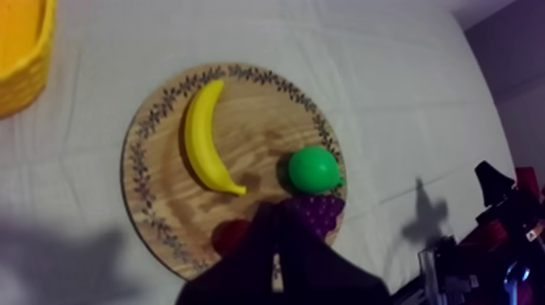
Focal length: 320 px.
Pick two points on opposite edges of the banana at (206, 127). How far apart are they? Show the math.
True span: about 13.1 cm
Edges: (199, 91), (220, 190)
Span in the image = sqrt((220 - 199)^2 + (190 - 91)^2) = 101 px
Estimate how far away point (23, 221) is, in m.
0.280
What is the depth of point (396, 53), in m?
0.708
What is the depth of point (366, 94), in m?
0.602
